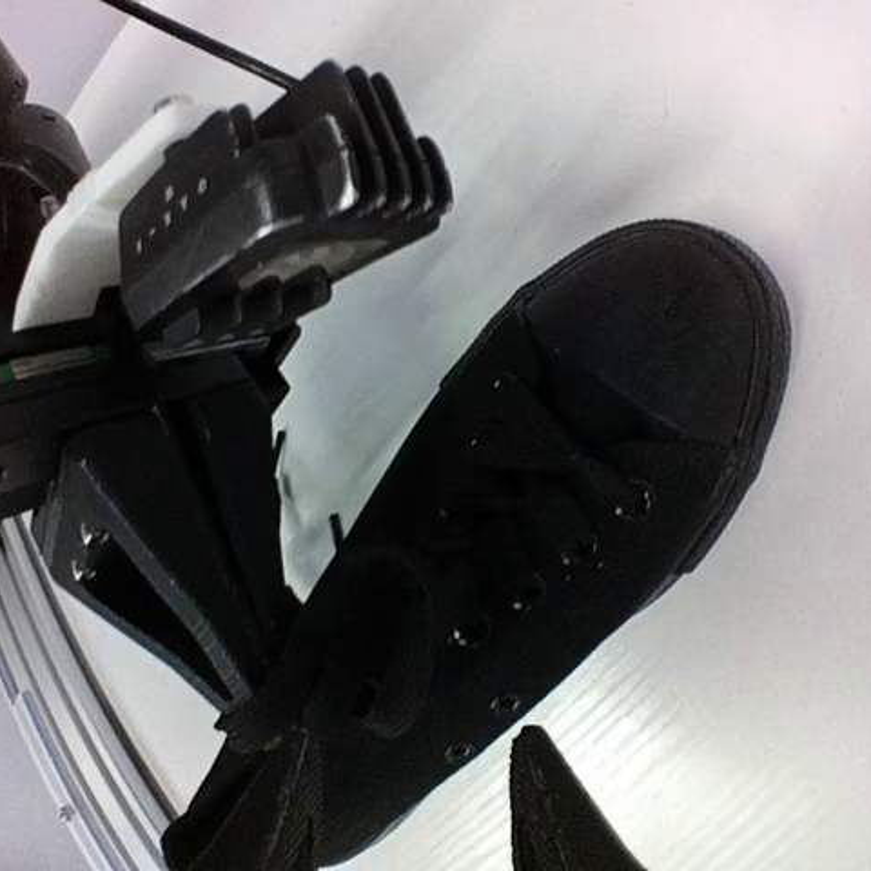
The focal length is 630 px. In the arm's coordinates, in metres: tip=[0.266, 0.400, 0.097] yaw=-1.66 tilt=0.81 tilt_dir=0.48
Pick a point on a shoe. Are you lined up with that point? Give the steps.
Shoe: at (577, 463)
Where the gripper would land, going straight down: (544, 683)
Offset right in the image: about 0.012 m
Offset up in the image: about 0.052 m
Image right, in the arm's axes = (cos(yaw), sin(yaw)) = (cos(-1.66), sin(-1.66)) = (-0.089, -0.996)
Image up, in the arm's axes = (-sin(yaw), cos(yaw)) = (0.996, -0.089)
Move = offset right * image right + offset up * image up = 0.012 * (-0.089, -0.996) + 0.052 * (0.996, -0.089) = (0.051, -0.017) m
Target = tip + move = (0.266, 0.400) + (0.051, -0.017) = (0.317, 0.383) m
Distance to move = sqrt(0.051^2 + (-0.017)^2) = 0.054 m
Lined up (within 0.02 m)? 0.054 >= 0.02, so no
